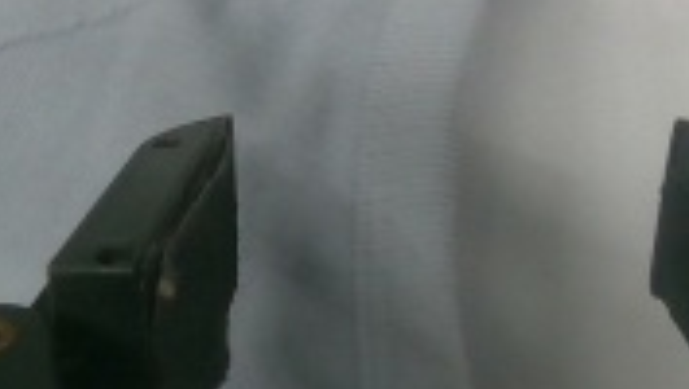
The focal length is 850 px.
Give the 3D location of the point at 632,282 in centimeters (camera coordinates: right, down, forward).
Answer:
(5.1, 1.5, 15.1)

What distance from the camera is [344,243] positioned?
0.445ft

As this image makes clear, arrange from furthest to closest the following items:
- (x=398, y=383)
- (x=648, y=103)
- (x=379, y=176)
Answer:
(x=648, y=103), (x=379, y=176), (x=398, y=383)

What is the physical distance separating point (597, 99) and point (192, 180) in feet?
0.346

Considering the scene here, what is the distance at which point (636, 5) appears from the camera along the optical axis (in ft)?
0.580

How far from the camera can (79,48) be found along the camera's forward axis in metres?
0.173

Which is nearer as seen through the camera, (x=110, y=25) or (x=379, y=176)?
(x=379, y=176)

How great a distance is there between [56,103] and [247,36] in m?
0.040

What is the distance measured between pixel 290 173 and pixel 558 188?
51mm

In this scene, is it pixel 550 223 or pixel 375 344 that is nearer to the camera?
pixel 375 344

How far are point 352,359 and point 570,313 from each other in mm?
46

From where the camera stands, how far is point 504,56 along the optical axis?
0.173 metres

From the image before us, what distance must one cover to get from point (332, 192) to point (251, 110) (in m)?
0.030

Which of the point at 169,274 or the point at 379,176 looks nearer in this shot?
the point at 169,274

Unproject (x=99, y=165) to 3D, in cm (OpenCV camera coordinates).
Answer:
(-4.7, -0.6, 16.3)

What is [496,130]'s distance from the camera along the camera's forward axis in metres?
0.166

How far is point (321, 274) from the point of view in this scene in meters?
0.136

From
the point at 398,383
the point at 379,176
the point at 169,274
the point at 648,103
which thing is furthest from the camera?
the point at 648,103

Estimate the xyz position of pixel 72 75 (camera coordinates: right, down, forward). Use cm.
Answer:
(-5.5, -2.4, 17.1)

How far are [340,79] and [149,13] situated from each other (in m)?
0.045

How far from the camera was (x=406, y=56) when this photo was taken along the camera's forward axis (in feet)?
0.503

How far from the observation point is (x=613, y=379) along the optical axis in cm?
14.3

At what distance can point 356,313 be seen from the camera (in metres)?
0.127
